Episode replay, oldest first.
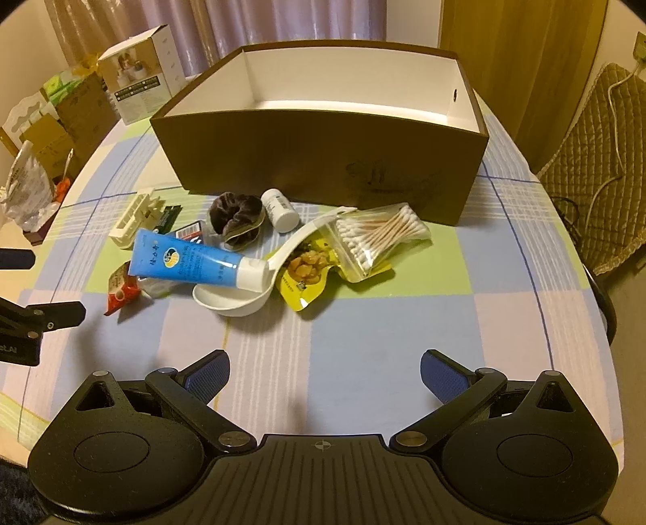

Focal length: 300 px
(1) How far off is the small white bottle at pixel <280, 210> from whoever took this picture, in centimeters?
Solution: 29.3 cm
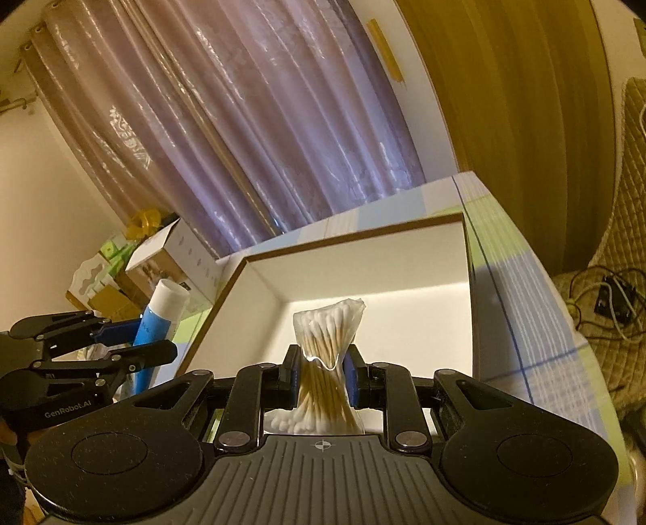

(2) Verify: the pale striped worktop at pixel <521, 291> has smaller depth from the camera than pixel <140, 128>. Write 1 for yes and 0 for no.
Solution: 1
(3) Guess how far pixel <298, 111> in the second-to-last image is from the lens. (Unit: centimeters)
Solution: 22.6 cm
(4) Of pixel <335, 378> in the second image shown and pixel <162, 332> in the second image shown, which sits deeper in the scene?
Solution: pixel <162, 332> in the second image shown
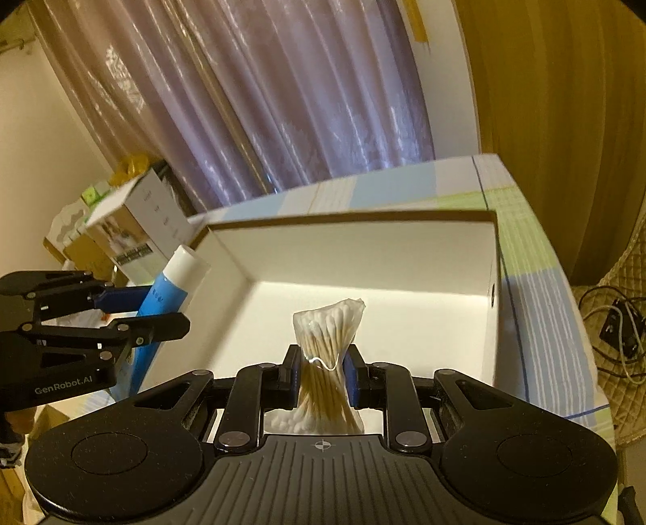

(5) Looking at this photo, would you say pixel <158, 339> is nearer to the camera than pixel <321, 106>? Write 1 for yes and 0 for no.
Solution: 1
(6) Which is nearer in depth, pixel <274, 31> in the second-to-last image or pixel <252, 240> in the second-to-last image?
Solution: pixel <274, 31> in the second-to-last image
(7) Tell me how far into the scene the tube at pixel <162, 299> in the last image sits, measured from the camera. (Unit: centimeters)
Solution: 17.6 cm
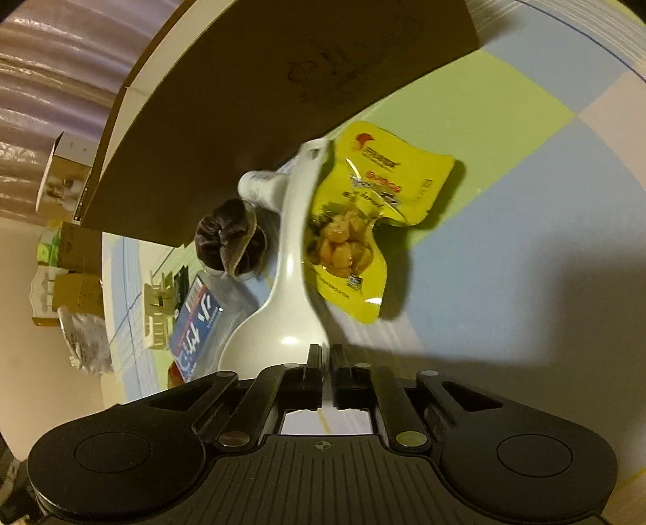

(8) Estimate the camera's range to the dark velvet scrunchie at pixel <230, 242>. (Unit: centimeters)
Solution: 19.7 cm
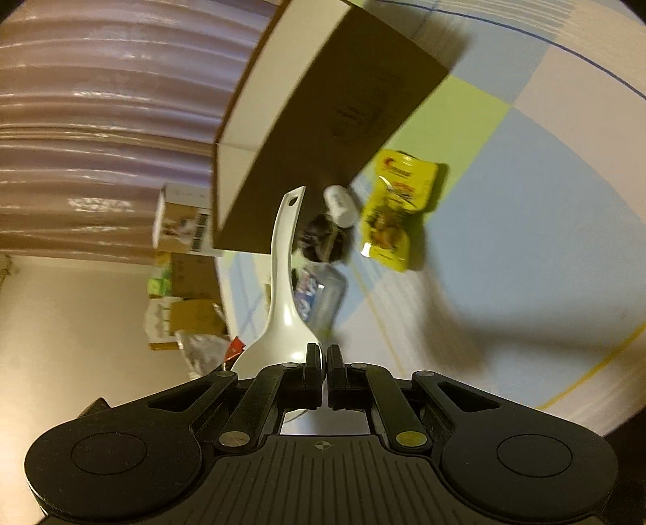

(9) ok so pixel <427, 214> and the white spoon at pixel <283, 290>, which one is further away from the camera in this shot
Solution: pixel <427, 214>
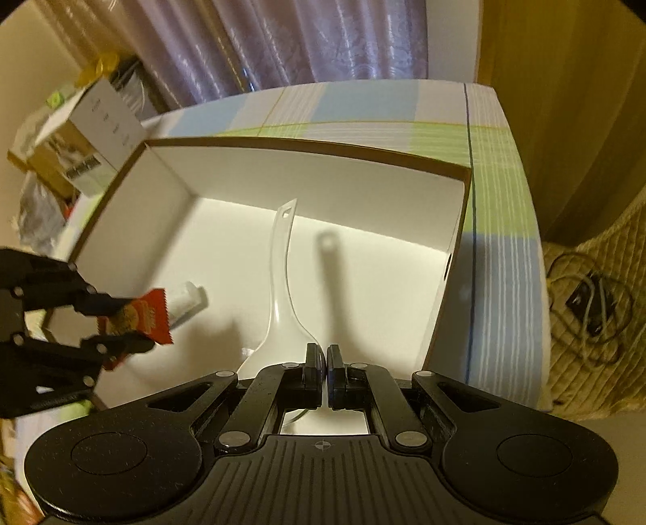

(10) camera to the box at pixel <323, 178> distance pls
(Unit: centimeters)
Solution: 24.0 cm
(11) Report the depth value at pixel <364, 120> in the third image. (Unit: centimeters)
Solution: 124.6 cm
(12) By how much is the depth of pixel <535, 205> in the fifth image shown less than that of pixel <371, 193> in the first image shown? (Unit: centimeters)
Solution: 13.4 cm
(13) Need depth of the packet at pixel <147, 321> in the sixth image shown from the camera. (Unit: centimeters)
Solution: 19.6 cm
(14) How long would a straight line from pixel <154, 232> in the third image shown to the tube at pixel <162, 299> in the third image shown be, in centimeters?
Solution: 39.9 cm
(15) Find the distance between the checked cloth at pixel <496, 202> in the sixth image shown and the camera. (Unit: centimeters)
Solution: 28.1 cm
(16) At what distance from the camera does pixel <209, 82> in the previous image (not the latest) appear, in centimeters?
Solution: 124.0 cm
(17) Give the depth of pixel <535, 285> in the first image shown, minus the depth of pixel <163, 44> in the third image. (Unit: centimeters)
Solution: -68.1 cm
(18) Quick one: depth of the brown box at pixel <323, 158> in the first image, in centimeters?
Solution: 26.6 cm
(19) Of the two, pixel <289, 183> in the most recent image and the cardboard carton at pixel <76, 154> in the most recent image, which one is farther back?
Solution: the cardboard carton at pixel <76, 154> in the most recent image
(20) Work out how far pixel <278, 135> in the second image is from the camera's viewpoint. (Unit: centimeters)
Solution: 137.9 cm
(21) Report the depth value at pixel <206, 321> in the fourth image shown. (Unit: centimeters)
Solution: 20.5 cm
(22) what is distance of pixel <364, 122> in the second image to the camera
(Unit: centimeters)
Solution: 129.0 cm
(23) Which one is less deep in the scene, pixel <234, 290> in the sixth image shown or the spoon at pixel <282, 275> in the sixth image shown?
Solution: the spoon at pixel <282, 275> in the sixth image shown
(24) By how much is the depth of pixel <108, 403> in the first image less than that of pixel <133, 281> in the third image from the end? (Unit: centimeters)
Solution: 32.0 cm
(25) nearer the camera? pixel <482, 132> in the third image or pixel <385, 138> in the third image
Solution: pixel <482, 132> in the third image
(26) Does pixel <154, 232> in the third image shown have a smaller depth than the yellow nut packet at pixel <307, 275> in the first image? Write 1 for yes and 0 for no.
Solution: 0
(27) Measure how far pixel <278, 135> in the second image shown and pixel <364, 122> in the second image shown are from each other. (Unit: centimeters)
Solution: 42.7 cm
